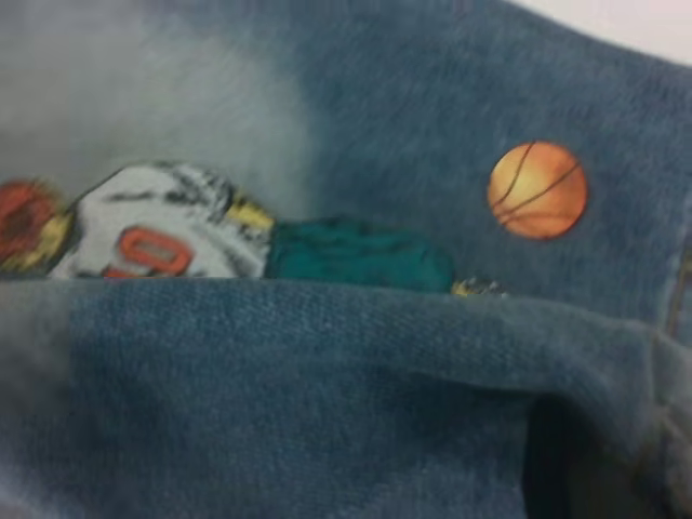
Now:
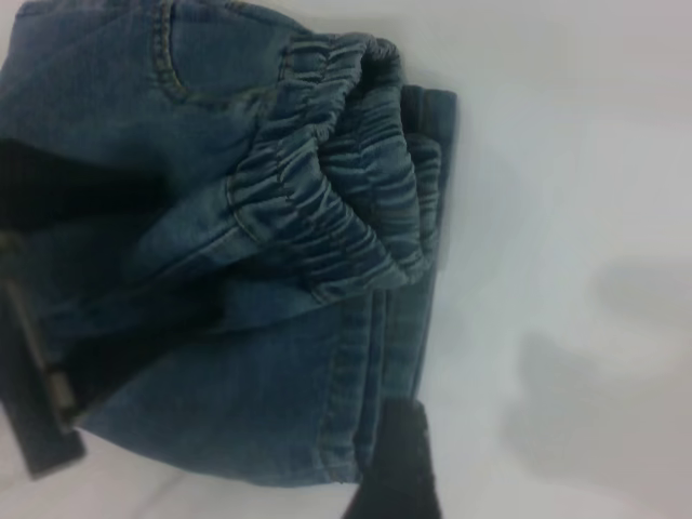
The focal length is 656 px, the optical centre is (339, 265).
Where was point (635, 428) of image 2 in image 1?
out of view
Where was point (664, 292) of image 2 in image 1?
out of view
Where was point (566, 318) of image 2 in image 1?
out of view
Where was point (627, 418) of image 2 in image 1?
out of view
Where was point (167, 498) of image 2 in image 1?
out of view
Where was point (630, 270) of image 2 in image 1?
out of view
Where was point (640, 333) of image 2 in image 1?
out of view
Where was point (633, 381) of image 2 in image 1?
out of view
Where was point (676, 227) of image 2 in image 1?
out of view
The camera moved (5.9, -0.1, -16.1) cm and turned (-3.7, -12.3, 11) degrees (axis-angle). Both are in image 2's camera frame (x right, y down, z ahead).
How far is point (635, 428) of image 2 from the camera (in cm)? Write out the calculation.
Match in image 1: out of view, so can't triangulate
Depth ≈ 31.3 cm
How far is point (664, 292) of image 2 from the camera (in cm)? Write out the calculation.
Match in image 1: out of view, so can't triangulate
Depth ≈ 31.6 cm
